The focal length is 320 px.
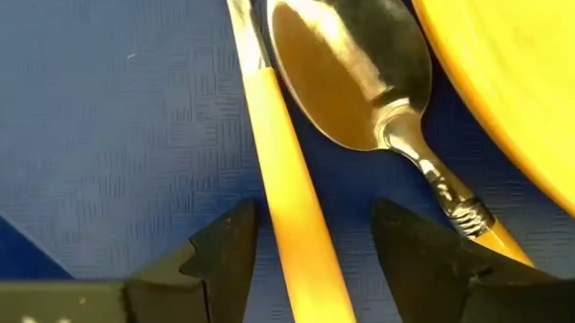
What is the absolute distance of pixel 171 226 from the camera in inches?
4.33

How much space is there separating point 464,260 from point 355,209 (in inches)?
1.77

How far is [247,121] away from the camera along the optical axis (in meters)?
0.106

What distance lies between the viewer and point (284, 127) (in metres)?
0.099

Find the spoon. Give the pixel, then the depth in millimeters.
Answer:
(347, 68), 101 millimeters

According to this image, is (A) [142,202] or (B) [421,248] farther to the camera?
(A) [142,202]

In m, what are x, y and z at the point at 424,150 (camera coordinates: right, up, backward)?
(0.043, 0.003, -0.101)

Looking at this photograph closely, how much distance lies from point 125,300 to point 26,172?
103mm

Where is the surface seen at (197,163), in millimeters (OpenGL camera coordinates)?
(-30, -1, -108)

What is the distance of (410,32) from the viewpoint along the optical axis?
9.8 centimetres

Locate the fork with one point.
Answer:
(288, 197)

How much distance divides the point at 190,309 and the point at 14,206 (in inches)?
3.89

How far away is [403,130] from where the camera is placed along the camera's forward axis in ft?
0.332

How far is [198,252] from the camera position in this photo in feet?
0.220

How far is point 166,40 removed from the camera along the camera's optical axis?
0.103 metres

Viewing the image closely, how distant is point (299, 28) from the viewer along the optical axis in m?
0.100

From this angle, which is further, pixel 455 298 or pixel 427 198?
pixel 427 198

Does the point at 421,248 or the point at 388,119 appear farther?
the point at 388,119

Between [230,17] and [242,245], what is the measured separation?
71mm
